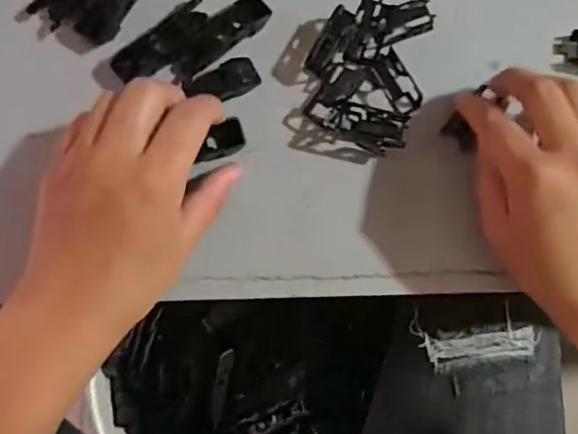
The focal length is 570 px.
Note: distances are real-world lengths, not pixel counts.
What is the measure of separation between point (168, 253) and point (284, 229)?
7.1cm

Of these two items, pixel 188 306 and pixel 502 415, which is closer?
pixel 502 415

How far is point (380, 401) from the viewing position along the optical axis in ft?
1.52

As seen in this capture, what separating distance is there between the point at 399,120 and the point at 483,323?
0.19m

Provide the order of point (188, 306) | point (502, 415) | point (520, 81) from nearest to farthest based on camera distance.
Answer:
point (520, 81)
point (502, 415)
point (188, 306)

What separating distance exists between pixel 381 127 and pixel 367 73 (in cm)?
3.5

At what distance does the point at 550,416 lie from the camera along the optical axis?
1.424ft

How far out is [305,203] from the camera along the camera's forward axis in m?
0.33

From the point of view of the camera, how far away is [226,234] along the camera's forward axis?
0.33m

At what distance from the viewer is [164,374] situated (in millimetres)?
531

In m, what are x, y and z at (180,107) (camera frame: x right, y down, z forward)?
(-0.052, -0.055, 0.284)

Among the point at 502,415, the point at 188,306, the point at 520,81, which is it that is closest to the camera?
the point at 520,81

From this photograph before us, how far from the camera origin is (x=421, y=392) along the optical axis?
43.4 centimetres

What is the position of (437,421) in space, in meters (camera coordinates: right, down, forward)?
(0.111, 0.148, 0.426)

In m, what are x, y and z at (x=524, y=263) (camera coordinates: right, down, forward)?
(0.121, 0.023, 0.284)

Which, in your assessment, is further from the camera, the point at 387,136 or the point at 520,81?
the point at 387,136

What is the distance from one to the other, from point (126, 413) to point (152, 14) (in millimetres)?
359

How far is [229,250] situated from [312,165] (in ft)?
0.22

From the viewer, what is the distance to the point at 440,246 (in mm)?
331

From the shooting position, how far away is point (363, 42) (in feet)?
1.08

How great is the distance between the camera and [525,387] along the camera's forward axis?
423mm

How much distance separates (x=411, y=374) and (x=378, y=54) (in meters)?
0.25

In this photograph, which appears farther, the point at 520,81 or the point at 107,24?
the point at 107,24
